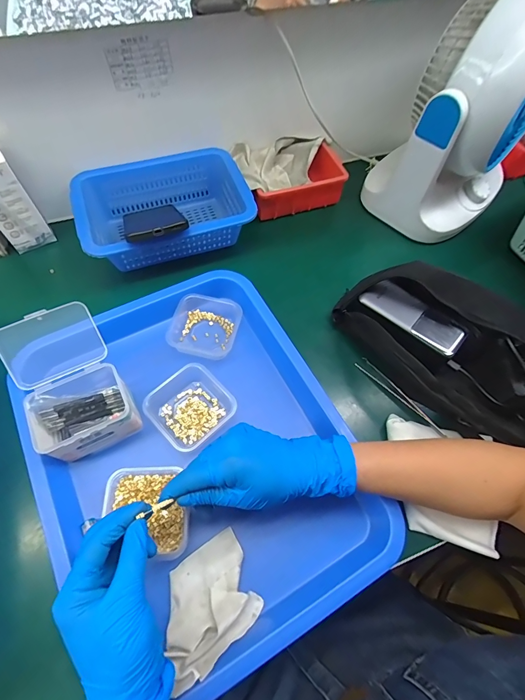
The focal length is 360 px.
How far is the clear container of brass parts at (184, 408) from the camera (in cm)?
40.3
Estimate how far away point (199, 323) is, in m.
0.440
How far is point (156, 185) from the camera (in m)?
0.471
